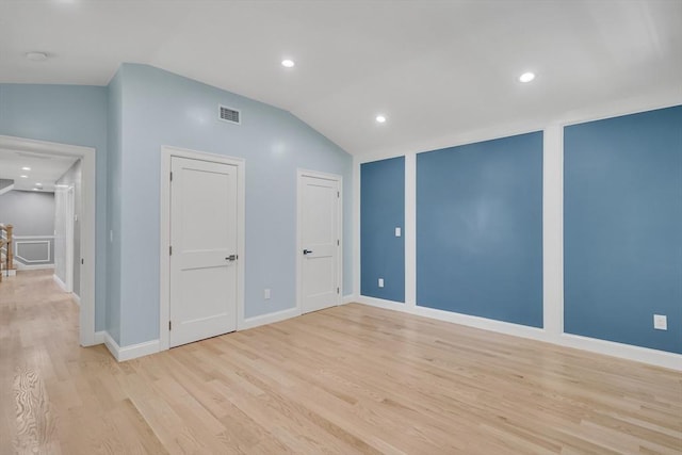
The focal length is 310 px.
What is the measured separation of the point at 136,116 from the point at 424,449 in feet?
12.6

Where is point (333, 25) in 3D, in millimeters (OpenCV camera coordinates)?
(-68, -1732, 2674)

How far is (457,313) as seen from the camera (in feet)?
14.5

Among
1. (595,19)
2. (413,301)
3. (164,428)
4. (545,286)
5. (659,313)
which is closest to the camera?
(164,428)

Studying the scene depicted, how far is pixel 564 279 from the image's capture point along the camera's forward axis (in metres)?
3.59

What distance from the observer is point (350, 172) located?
5.73 m

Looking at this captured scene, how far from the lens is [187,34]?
109 inches

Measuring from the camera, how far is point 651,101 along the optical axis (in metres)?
3.09

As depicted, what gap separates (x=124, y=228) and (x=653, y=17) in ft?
16.0

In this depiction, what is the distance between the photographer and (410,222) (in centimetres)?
494

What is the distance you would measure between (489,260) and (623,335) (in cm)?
149

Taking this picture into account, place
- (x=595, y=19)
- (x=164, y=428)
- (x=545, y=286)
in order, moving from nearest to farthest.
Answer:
(x=164, y=428) < (x=595, y=19) < (x=545, y=286)

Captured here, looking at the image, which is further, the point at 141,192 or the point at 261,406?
the point at 141,192

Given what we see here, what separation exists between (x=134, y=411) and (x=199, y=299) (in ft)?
4.97

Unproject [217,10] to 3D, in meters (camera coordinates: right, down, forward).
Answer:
(-0.97, -1.71, 2.46)

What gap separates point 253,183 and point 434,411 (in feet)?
10.8

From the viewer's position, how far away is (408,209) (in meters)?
4.97

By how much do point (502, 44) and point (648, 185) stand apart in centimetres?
206

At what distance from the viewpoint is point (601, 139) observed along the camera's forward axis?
338cm

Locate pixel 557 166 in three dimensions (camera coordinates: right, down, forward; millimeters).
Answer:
(2519, -706, 3631)

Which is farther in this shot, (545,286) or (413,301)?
(413,301)

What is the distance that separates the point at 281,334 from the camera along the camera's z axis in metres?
3.94

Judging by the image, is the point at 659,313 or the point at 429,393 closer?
the point at 429,393
